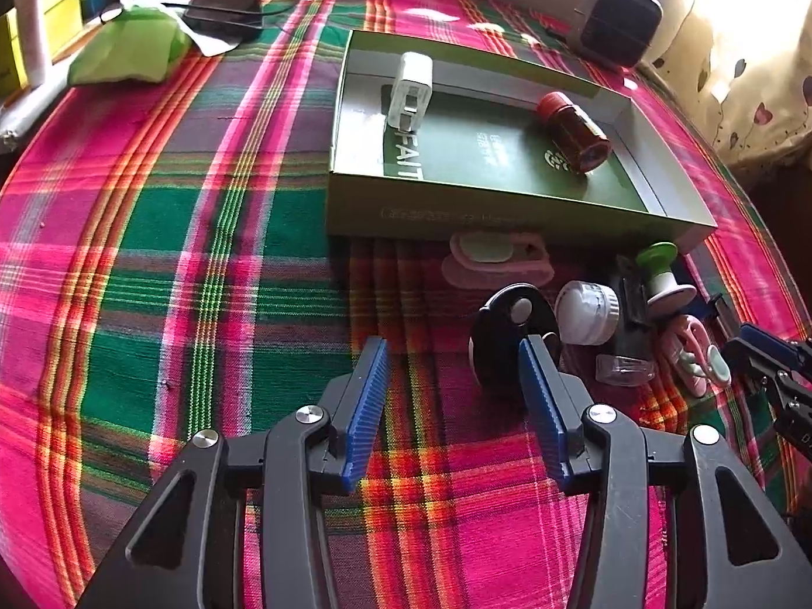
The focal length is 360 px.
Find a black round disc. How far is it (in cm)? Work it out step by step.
Pixel: (511, 334)
Edge pixels: (479, 382), (546, 300)
Size in pixels = sqrt((546 - 479)^2 + (382 - 300)^2) = 106 px
Actual size ≈ 3.8 cm
Distance = focal length * actual size / size in pixels = 360 * 3.8 / 106 = 12.9 cm
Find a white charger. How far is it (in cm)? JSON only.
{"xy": [410, 96], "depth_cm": 18.2}
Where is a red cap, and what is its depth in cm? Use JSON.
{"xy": [552, 105], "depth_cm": 23.2}
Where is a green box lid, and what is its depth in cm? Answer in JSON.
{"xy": [499, 221], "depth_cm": 15.5}
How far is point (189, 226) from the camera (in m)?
0.13
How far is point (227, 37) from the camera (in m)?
0.21
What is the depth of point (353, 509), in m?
0.09
